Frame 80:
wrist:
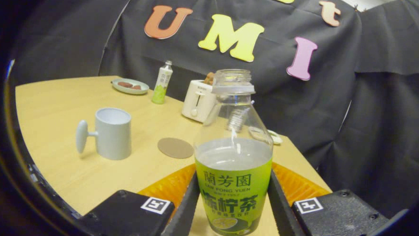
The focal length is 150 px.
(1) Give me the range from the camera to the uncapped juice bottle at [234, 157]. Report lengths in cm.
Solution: 10.0 cm
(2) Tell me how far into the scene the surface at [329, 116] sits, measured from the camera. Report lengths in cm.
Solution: 76.3 cm
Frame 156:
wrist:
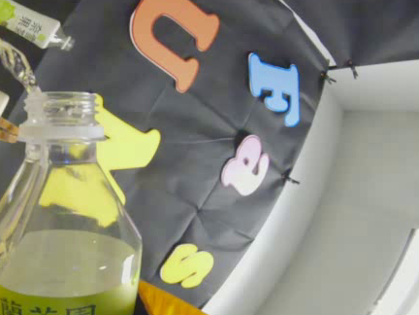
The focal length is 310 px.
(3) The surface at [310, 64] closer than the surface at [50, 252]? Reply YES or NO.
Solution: NO
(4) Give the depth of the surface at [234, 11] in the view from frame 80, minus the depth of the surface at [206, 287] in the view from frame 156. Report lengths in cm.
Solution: -58.8 cm
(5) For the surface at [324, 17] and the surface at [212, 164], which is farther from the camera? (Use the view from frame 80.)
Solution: the surface at [324, 17]
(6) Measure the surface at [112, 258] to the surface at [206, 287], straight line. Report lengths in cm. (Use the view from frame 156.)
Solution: 137.9 cm
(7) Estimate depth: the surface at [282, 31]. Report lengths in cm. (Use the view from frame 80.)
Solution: 72.2 cm
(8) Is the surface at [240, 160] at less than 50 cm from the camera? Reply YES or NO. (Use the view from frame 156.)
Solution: NO
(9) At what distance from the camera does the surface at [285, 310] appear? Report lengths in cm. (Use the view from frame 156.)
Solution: 141.7 cm
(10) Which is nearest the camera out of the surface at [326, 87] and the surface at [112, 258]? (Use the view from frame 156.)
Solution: the surface at [112, 258]
